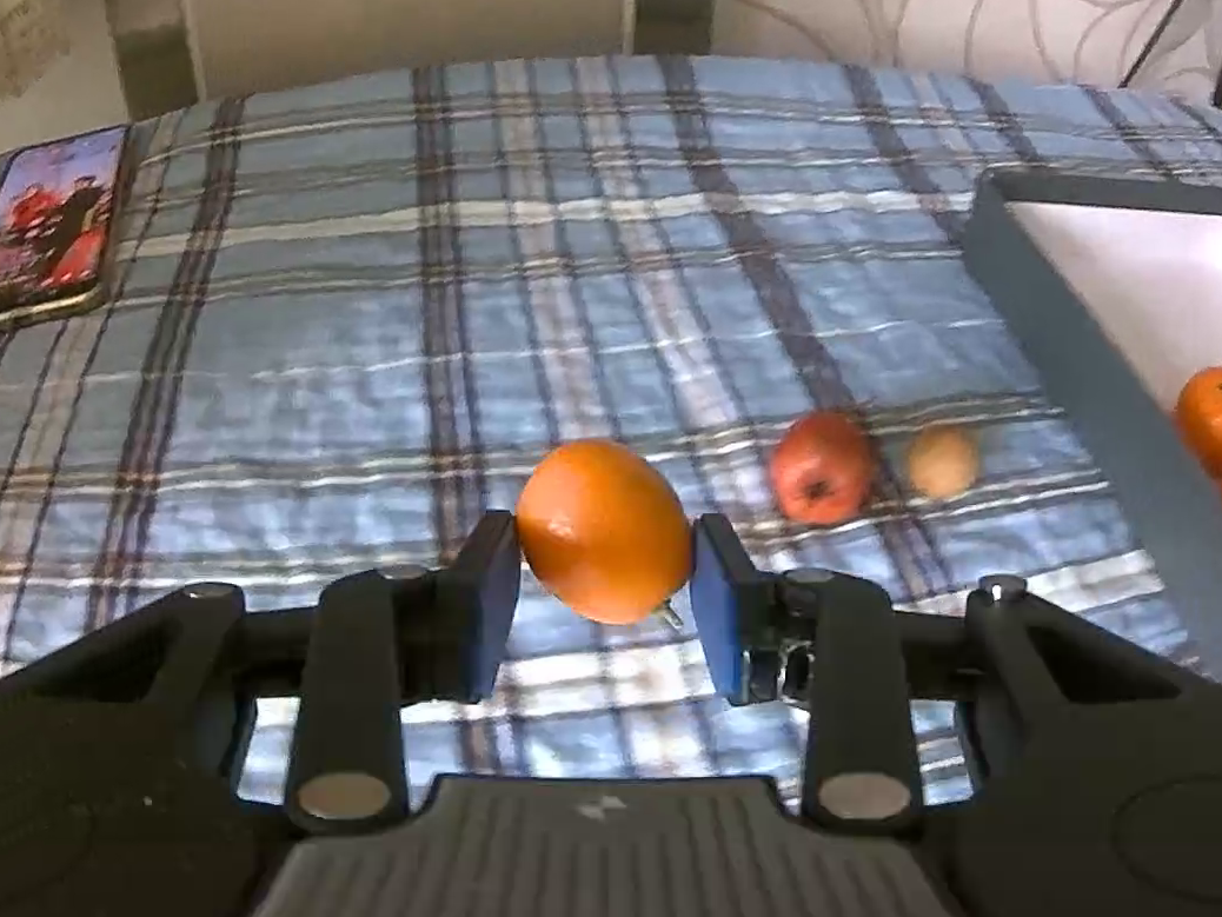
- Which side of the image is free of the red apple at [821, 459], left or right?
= left
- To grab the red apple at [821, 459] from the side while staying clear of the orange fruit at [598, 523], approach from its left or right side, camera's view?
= right
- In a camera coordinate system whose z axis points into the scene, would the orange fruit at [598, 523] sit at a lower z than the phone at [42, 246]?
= yes
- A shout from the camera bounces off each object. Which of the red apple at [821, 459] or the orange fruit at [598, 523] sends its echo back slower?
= the red apple
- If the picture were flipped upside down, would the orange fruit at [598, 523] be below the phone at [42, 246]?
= no
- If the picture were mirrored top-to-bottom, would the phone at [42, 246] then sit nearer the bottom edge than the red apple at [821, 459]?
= yes
